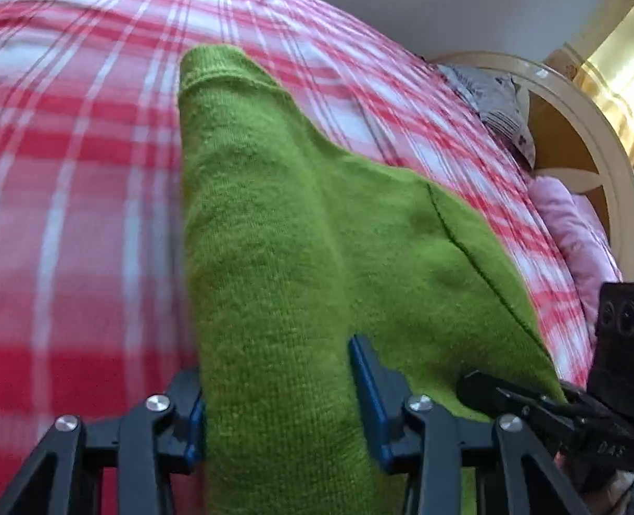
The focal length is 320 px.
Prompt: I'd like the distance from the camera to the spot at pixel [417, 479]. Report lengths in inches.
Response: about 2.2 in

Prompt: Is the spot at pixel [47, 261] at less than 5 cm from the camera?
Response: no

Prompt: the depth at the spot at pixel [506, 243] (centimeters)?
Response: about 44.1 cm

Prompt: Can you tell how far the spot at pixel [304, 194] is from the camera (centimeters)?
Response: about 11.7 cm

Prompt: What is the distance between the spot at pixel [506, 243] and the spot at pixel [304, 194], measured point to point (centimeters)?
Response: about 44.6 cm

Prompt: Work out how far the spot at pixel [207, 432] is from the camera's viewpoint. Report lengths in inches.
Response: about 2.9 in

